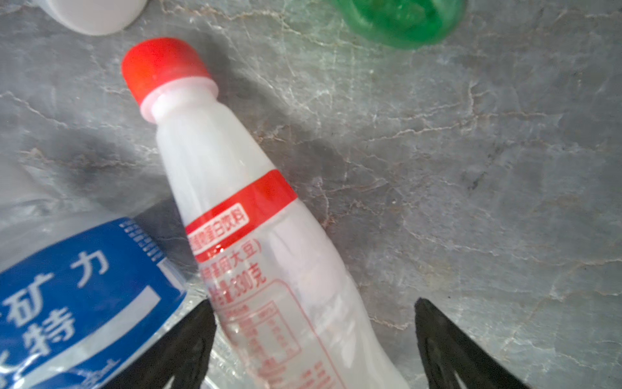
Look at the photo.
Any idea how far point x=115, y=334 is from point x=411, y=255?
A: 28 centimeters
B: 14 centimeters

B

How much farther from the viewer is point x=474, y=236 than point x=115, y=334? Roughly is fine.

5 centimeters

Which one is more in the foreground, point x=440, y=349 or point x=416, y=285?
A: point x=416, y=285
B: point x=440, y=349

B

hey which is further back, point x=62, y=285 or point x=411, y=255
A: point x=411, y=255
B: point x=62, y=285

A

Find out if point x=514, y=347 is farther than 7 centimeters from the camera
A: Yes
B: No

A

